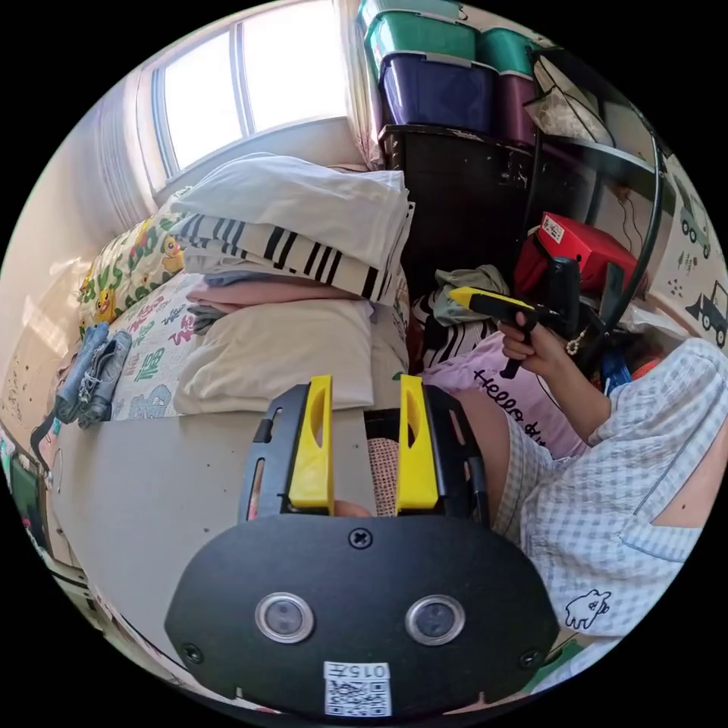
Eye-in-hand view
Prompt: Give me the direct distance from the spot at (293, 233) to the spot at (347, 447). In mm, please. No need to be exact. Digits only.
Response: 373

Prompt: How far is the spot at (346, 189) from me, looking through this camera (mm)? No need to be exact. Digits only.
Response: 308

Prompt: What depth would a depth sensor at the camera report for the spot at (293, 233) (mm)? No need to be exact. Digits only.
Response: 328

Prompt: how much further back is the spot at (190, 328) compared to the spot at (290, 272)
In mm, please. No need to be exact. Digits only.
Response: 136

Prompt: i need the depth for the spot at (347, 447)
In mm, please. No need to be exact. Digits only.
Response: 280

